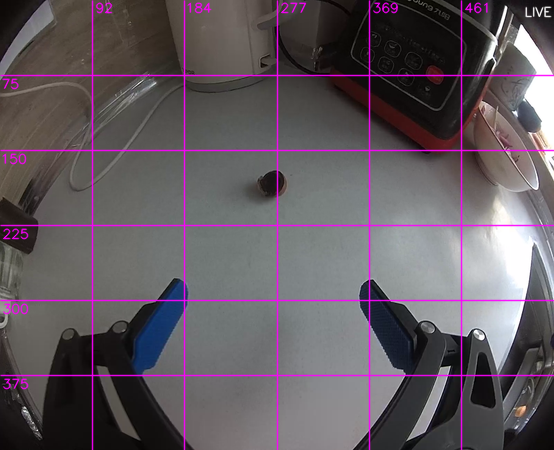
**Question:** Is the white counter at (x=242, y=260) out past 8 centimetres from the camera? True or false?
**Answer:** True

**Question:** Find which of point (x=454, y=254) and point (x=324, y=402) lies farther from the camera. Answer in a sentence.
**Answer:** Point (x=454, y=254) is more distant.

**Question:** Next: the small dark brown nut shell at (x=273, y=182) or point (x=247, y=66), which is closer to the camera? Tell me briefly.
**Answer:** Closer: the small dark brown nut shell at (x=273, y=182)

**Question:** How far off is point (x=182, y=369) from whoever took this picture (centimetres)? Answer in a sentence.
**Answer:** It's about 13.2 centimetres away.

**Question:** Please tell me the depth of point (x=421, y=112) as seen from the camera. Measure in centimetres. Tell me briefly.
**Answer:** 16.5 centimetres or so.

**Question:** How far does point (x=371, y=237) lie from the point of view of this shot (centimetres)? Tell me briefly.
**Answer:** Around 17.0 centimetres.

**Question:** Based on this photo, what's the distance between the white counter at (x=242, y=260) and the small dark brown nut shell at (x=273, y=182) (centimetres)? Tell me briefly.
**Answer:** Close to 6.7 centimetres.

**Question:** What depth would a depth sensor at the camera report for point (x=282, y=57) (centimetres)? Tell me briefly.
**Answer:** About 26.1 centimetres.

